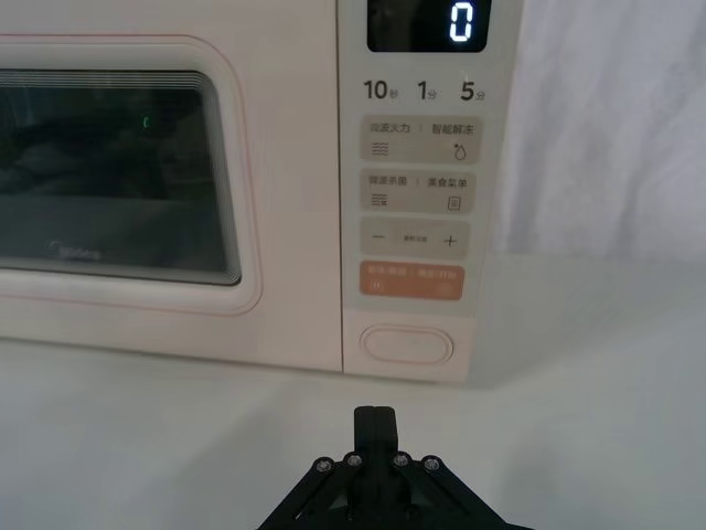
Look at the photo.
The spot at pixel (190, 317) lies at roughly 11 inches from the camera.
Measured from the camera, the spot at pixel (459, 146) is 8 inches away.
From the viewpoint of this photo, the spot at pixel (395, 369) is 11 inches away.
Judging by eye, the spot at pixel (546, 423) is 11 inches from the camera.
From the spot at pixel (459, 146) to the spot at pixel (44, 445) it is 11 inches.
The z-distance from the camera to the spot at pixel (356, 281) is 10 inches.
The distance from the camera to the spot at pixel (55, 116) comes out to 9 inches.
